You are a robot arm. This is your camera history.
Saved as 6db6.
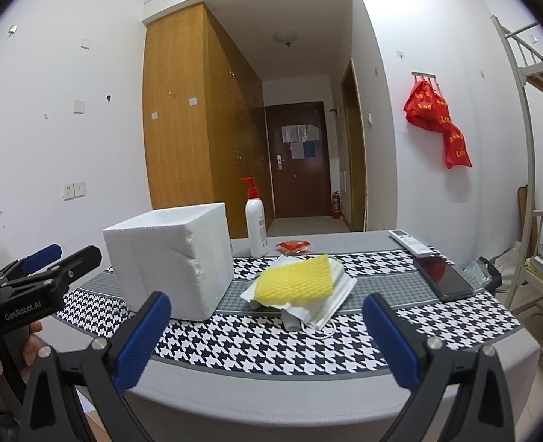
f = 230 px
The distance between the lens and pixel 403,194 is 1.32m.
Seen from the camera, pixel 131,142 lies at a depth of 1.47m.
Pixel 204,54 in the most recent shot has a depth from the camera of 1.41m.
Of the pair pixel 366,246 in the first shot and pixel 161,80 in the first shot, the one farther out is pixel 161,80 in the first shot.
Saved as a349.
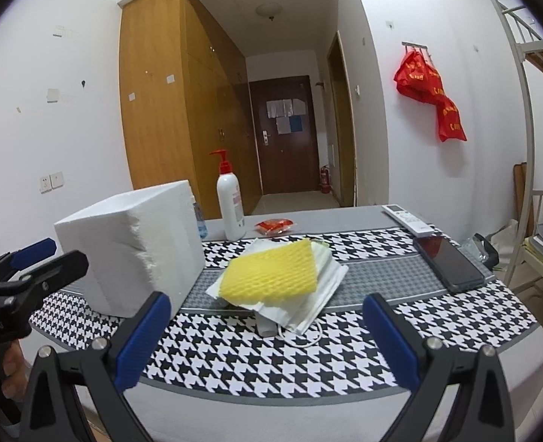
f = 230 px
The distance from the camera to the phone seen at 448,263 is 0.29m.
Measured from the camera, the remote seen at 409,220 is 0.45m away.
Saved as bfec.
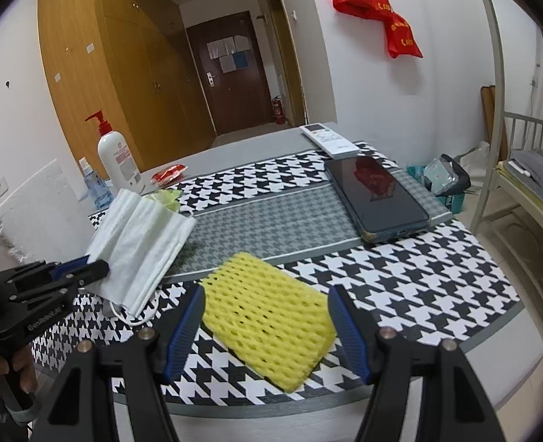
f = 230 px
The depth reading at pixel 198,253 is 0.24m.
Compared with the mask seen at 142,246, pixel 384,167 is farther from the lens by 0.08m.
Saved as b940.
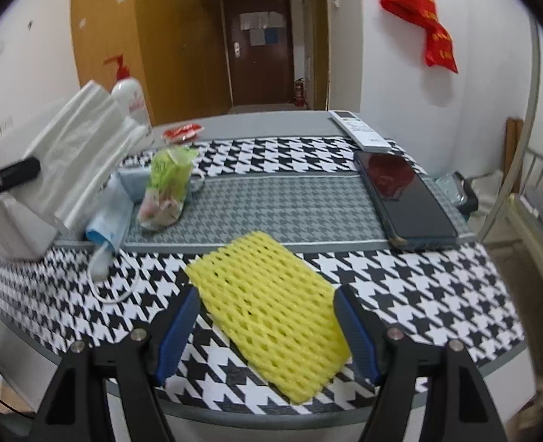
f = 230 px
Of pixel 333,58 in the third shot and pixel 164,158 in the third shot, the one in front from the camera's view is pixel 333,58 in the third shot.
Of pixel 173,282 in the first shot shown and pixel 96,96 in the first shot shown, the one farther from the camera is pixel 96,96 in the first shot shown.
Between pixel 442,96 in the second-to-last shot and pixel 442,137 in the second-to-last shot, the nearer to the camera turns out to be pixel 442,96 in the second-to-last shot.
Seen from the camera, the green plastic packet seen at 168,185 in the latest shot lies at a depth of 0.19m.
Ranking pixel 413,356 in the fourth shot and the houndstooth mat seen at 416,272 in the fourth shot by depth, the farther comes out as the houndstooth mat seen at 416,272 in the fourth shot.
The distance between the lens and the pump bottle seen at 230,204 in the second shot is 0.48m.
